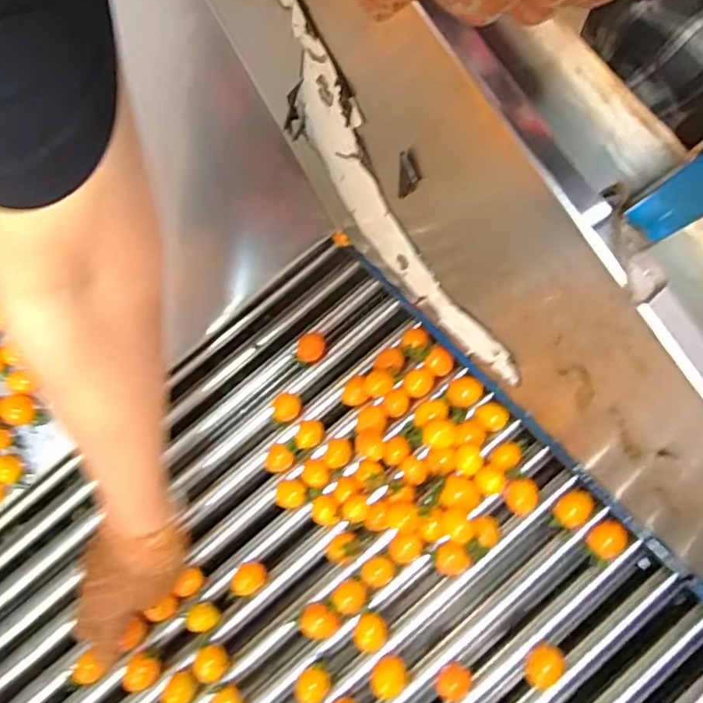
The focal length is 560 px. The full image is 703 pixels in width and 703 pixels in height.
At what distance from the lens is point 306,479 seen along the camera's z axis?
0.499 meters

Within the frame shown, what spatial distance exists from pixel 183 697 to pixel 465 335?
371 mm

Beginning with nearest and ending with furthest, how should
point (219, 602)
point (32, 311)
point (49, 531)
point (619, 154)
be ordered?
point (32, 311), point (619, 154), point (219, 602), point (49, 531)

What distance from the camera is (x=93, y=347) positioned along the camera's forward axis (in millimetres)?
265

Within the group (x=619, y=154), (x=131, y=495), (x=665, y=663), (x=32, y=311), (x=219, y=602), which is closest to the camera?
(x=32, y=311)

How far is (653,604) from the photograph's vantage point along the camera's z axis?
435mm

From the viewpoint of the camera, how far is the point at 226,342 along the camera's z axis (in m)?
0.572

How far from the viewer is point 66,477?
1.835 feet

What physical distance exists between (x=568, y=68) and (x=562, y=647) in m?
0.410

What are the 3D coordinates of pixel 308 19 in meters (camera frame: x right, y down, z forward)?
(-0.032, -0.249, 0.415)

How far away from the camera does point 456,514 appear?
0.462 meters

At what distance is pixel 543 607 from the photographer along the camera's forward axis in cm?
44.9

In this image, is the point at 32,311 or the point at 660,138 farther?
the point at 660,138

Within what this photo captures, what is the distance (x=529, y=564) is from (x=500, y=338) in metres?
0.185

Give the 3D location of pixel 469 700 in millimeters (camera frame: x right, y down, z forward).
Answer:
(87, 261, 433)

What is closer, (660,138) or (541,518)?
(660,138)

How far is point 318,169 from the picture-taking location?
1.661ft

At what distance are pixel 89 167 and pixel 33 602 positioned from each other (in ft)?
1.586

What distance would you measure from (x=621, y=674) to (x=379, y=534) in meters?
0.197

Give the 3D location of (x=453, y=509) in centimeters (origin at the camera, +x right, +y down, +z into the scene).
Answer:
(8.2, 12.8, 46.4)

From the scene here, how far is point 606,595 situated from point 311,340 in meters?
0.319

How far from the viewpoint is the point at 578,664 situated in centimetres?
43.1
